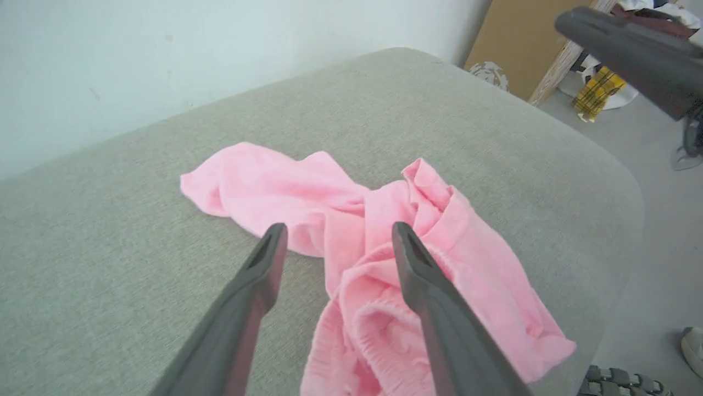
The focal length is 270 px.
Query: If you stretched a string from the garment seen at <247, 176> straight to the gathered hem seen at <384, 329>, how long would it be? [inches] A rough figure will do.
Result: About 6 inches.
Query: What depth does the camera see the cardboard panel seen at <511, 49> at? [inches] A rough figure will do.
Result: About 37 inches.
Query: Would the gathered hem seen at <384, 329> be farther from the viewpoint than the garment seen at <247, 176>?
Result: No.
